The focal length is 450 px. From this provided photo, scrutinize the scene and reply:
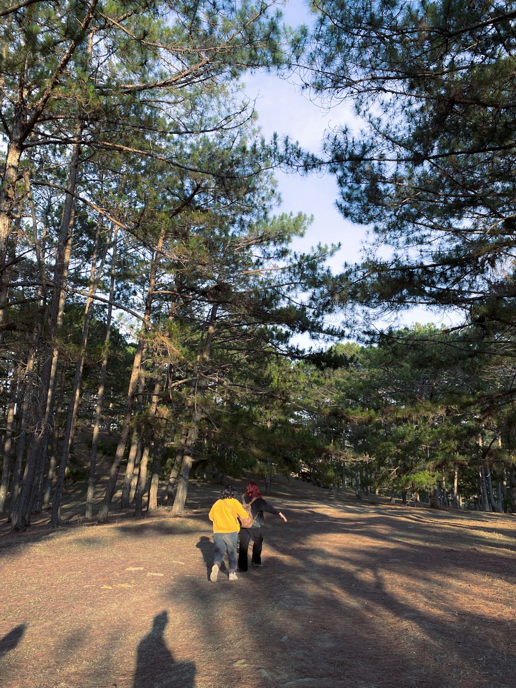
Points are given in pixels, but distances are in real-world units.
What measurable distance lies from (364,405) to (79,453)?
2227 cm

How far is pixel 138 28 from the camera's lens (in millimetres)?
6660

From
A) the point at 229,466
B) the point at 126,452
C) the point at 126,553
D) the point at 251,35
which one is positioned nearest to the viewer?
the point at 251,35

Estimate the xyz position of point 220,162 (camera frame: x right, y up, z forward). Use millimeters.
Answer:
(-785, 3757, 9250)

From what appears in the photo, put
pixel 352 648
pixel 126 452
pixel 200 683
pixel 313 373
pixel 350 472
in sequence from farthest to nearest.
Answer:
pixel 350 472
pixel 126 452
pixel 313 373
pixel 352 648
pixel 200 683

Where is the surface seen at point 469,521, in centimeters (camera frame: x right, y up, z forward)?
(844, -707, 1781)

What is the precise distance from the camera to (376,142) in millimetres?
8539

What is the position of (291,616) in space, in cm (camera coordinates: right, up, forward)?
(38, -312, 512)

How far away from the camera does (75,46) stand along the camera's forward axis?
6230mm

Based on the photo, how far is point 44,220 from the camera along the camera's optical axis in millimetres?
16594

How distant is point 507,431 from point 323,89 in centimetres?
831

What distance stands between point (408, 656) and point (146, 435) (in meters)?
11.7

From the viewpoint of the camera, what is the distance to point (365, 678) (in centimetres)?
355

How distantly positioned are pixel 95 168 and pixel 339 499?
99.2ft

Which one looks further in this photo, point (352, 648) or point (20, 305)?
point (20, 305)

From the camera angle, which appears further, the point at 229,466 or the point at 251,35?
the point at 229,466

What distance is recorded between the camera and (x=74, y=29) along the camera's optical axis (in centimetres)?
586

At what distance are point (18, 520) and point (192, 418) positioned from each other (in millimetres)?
5466

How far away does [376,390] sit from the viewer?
27203 mm

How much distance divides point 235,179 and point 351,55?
287cm

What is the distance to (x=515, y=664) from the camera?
378 centimetres

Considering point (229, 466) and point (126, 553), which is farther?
point (229, 466)

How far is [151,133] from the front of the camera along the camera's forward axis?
8.31 meters
